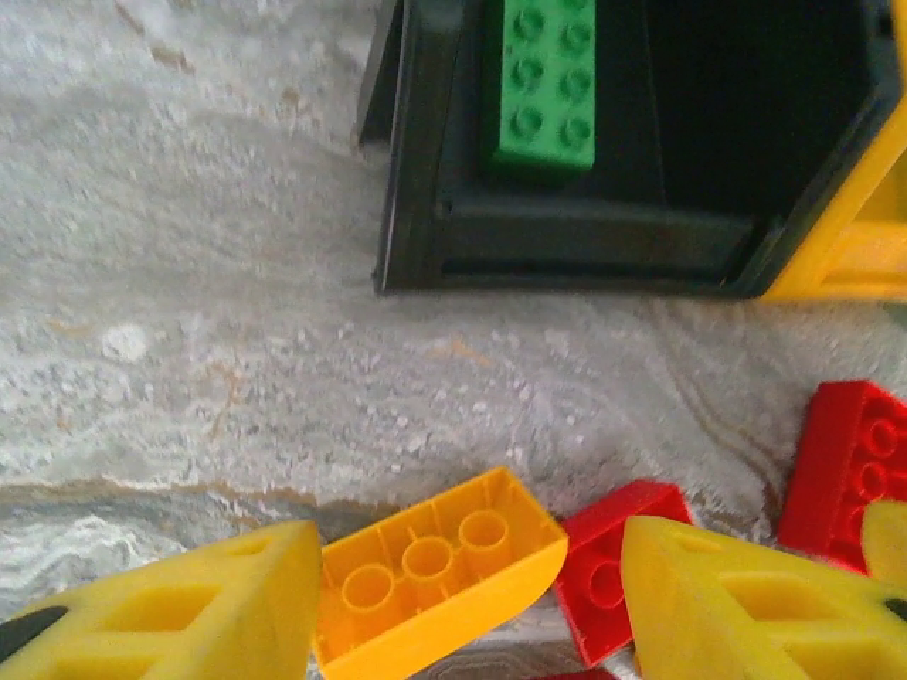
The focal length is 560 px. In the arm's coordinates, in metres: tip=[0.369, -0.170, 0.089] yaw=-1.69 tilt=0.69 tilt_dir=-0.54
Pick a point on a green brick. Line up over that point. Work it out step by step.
Green brick: pixel (546, 85)
Where the gripper would land: (396, 508)
Gap right in the picture ≈ 0.041 m
Gap up in the picture ≈ 0.125 m
Picture right, in the arm's axes = (cos(yaw), sin(yaw)) = (cos(-1.69), sin(-1.69)) = (-0.119, -0.993)
Picture up, in the arm's axes = (-sin(yaw), cos(yaw)) = (0.993, -0.119)
Move = gap right · picture right + gap up · picture up = 0.041 · (-0.119, -0.993) + 0.125 · (0.993, -0.119) = (0.119, -0.056) m
Goal = tip + move = (0.369, -0.170) + (0.119, -0.056) = (0.488, -0.226) m
Length of the move = √(0.119² + (-0.056)²) = 0.132 m
Lined up already (within 0.02 m)? 0.132 ≥ 0.02, so no
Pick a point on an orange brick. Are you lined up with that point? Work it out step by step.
Orange brick: pixel (440, 581)
Where the gripper would land: (396, 508)
Gap right in the picture ≈ 0.008 m
Gap up in the picture ≈ -0.015 m
Picture right, in the arm's axes = (cos(yaw), sin(yaw)) = (cos(-1.69), sin(-1.69)) = (-0.119, -0.993)
Picture up, in the arm's axes = (-sin(yaw), cos(yaw)) = (0.993, -0.119)
Move = gap right · picture right + gap up · picture up = 0.008 · (-0.119, -0.993) + (-0.015) · (0.993, -0.119) = (-0.016, -0.006) m
Goal = tip + move = (0.369, -0.170) + (-0.016, -0.006) = (0.353, -0.176) m
Length of the move = √((-0.016)² + (-0.006)²) = 0.017 m
Lined up (within 0.02 m)? 0.017 < 0.02, so yes
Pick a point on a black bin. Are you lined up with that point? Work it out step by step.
Black bin: pixel (567, 241)
Where the gripper would land: (396, 508)
Gap right in the picture ≈ 0.038 m
Gap up in the picture ≈ 0.069 m
Picture right, in the arm's axes = (cos(yaw), sin(yaw)) = (cos(-1.69), sin(-1.69)) = (-0.119, -0.993)
Picture up, in the arm's axes = (-sin(yaw), cos(yaw)) = (0.993, -0.119)
Move = gap right · picture right + gap up · picture up = 0.038 · (-0.119, -0.993) + 0.069 · (0.993, -0.119) = (0.064, -0.046) m
Goal = tip + move = (0.369, -0.170) + (0.064, -0.046) = (0.433, -0.216) m
Length of the move = √(0.064² + (-0.046)²) = 0.079 m
Lined up (within 0.02 m)? 0.079 ≥ 0.02, so no
